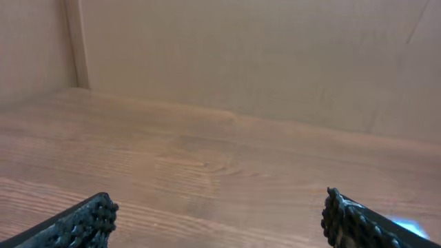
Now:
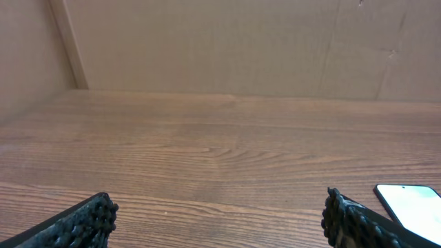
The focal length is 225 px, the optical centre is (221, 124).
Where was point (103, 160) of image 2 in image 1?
[97, 163]
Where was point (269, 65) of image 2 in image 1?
[270, 88]
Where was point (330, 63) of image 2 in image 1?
[328, 93]
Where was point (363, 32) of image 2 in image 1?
[361, 68]
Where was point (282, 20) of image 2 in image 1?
[287, 47]
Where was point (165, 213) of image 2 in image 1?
[155, 224]
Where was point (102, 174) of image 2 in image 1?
[94, 177]
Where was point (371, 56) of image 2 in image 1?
[367, 92]
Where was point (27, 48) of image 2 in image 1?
[36, 43]
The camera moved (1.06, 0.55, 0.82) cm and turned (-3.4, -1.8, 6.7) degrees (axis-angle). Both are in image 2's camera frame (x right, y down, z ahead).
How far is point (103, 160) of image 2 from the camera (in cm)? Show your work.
Match in image 1: (97, 163)
Lens distortion: small
With the camera's turn undone = (97, 163) rotated by (3.4, 1.8, -6.7) degrees = (112, 162)
Parallax in x = 112 − 103 = 9 px, too small to triangulate
Estimated depth ≈ 38.4 cm
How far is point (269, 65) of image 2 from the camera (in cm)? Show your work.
Match in image 1: (270, 88)
Lens distortion: small
With the camera's turn undone = (270, 88) rotated by (3.4, 1.8, -6.7) degrees = (273, 68)
Parallax in x = 273 − 269 = 4 px, too small to triangulate
Estimated depth ≈ 57.5 cm
